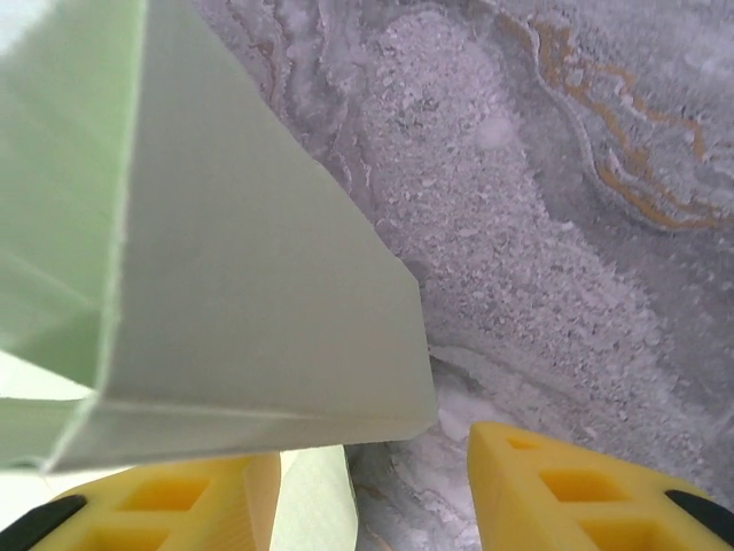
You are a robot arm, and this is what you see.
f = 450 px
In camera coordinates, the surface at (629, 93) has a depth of 133 mm.
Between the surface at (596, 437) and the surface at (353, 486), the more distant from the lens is the surface at (353, 486).
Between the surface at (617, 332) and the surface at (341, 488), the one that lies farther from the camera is the surface at (341, 488).
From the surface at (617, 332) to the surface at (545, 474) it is 68 mm.
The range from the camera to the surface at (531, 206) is 138 mm.
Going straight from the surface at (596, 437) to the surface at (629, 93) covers 101 mm.
